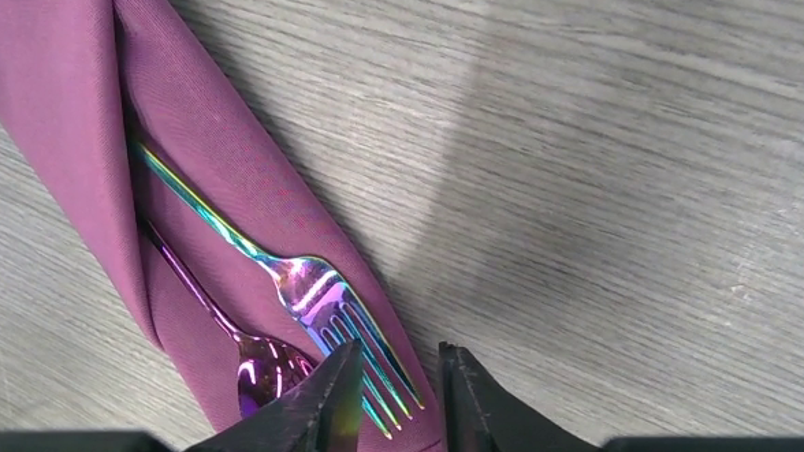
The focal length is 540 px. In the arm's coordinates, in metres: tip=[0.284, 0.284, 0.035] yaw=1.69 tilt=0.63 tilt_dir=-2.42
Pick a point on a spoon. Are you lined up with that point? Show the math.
Spoon: at (274, 365)
Spot straight below the gripper: (427, 328)
Gap right in the image ≈ -0.049 m
Gap up in the image ≈ -0.016 m
Image right, in the arm's axes = (cos(yaw), sin(yaw)) = (cos(1.69), sin(1.69)) = (-0.119, 0.993)
Image up, in the arm's axes = (-sin(yaw), cos(yaw)) = (-0.993, -0.119)
Move = gap right × image right + gap up × image up = -0.049 × (-0.119, 0.993) + (-0.016) × (-0.993, -0.119) = (0.022, -0.047) m
Goal = tip + move = (0.284, 0.284) + (0.022, -0.047) = (0.306, 0.237) m
Length of the move = √(0.022² + (-0.047)²) = 0.052 m
Lined up (within 0.02 m)? 0.052 ≥ 0.02, so no
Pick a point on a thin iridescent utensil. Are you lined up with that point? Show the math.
Thin iridescent utensil: at (316, 294)
Spot straight below the gripper: (427, 328)
Gap right in the image ≈ -0.032 m
Gap up in the image ≈ 0.012 m
Image right, in the arm's axes = (cos(yaw), sin(yaw)) = (cos(1.69), sin(1.69)) = (-0.119, 0.993)
Image up, in the arm's axes = (-sin(yaw), cos(yaw)) = (-0.993, -0.119)
Move = gap right × image right + gap up × image up = -0.032 × (-0.119, 0.993) + 0.012 × (-0.993, -0.119) = (-0.008, -0.033) m
Goal = tip + move = (0.284, 0.284) + (-0.008, -0.033) = (0.276, 0.251) m
Length of the move = √((-0.008)² + (-0.033)²) = 0.034 m
Lined up (within 0.02 m)? 0.034 ≥ 0.02, so no
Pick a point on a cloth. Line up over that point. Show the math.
Cloth: at (82, 48)
Spot straight below the gripper: (427, 328)
Gap right in the image ≈ -0.089 m
Gap up in the image ≈ 0.080 m
Image right, in the arm's axes = (cos(yaw), sin(yaw)) = (cos(1.69), sin(1.69)) = (-0.119, 0.993)
Image up, in the arm's axes = (-sin(yaw), cos(yaw)) = (-0.993, -0.119)
Move = gap right × image right + gap up × image up = -0.089 × (-0.119, 0.993) + 0.080 × (-0.993, -0.119) = (-0.069, -0.098) m
Goal = tip + move = (0.284, 0.284) + (-0.069, -0.098) = (0.215, 0.186) m
Length of the move = √((-0.069)² + (-0.098)²) = 0.120 m
Lined up already (within 0.02 m)? 0.120 ≥ 0.02, so no
